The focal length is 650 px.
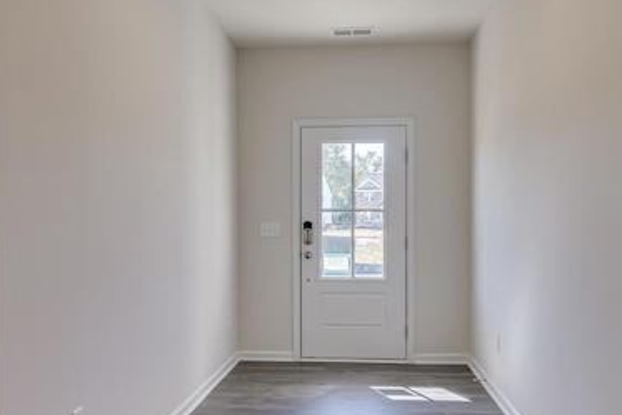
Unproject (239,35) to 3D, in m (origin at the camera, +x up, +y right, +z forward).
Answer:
(1.38, -0.58, 5.22)

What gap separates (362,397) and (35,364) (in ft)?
8.80

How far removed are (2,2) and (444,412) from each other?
10.7 ft

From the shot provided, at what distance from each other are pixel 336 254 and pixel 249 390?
158 centimetres

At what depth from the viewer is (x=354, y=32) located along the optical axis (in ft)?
17.0

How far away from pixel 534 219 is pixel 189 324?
6.84ft

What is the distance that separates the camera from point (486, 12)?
472cm

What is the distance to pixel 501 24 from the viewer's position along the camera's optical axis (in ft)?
14.0

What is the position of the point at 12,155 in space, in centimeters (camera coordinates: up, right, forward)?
(16, -90, 190)

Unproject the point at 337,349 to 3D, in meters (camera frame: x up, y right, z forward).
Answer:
(-1.23, 0.23, 5.56)

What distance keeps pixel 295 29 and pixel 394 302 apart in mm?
2387

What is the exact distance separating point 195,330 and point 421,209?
7.66 feet

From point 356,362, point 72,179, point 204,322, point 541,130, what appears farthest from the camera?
point 356,362

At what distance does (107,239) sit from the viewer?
2647mm

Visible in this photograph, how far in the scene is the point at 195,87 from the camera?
419 cm

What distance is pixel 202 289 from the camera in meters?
4.32

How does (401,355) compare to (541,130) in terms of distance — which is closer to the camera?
(541,130)

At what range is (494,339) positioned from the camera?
4.42 meters

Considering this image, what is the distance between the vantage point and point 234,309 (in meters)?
5.40

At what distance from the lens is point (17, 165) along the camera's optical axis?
193 cm

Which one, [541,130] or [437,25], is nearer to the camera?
[541,130]

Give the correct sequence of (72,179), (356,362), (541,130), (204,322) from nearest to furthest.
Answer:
(72,179) → (541,130) → (204,322) → (356,362)
